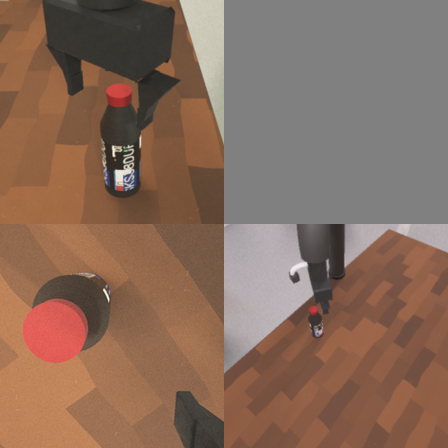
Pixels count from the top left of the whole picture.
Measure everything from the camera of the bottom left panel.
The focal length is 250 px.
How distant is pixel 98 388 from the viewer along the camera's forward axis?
0.988ft

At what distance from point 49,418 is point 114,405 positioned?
0.08m

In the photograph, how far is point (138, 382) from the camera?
0.30 metres

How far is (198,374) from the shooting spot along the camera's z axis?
0.30 meters

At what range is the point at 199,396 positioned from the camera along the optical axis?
0.995 feet

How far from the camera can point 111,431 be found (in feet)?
1.04

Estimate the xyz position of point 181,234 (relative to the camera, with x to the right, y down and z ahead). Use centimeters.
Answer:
(7.0, -10.2, 25.6)

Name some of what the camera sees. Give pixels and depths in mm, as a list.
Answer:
- bottle [64,320]: 116 mm

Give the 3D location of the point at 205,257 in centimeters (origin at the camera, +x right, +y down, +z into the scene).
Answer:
(9.6, -8.1, 26.2)

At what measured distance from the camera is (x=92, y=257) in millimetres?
262

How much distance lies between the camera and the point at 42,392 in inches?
11.93

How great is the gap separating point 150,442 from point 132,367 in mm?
110

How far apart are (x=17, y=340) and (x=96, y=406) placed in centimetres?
12.6

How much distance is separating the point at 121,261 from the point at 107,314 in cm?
12.1

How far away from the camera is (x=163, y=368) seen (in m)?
0.29
